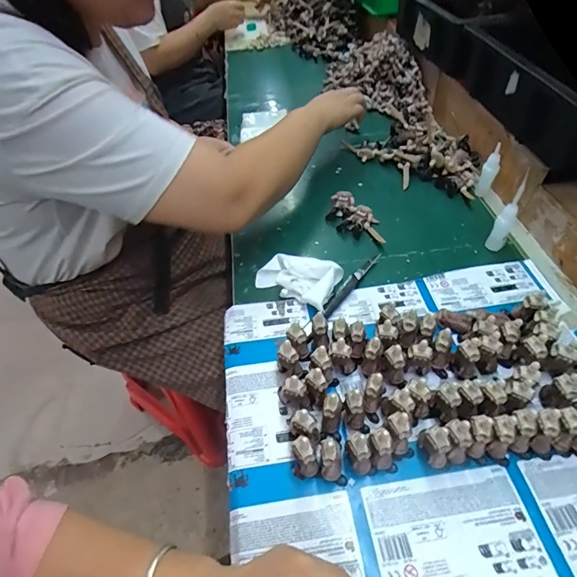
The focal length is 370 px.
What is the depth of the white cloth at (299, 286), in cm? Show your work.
Endpoints: (257, 270), (330, 296)
Real size ≈ 10.3 cm
Size in pixels = √((330 − 257)² + (296 − 270)²) = 77 px
Depth = focal length × real size / size in pixels = 370 × 10.3 / 77 = 49.5 cm
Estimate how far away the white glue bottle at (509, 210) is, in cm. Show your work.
Endpoints: (529, 169), (490, 250)
Real size ≈ 11.9 cm
Size in pixels = √((529 − 490)² + (250 − 169)²) = 90 px
Depth = focal length × real size / size in pixels = 370 × 11.9 / 90 = 48.9 cm
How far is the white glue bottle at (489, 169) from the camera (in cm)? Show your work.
Endpoints: (501, 143), (475, 195)
Real size ≈ 9.1 cm
Size in pixels = √((501 − 475)² + (195 − 143)²) = 58 px
Depth = focal length × real size / size in pixels = 370 × 9.1 / 58 = 58.1 cm
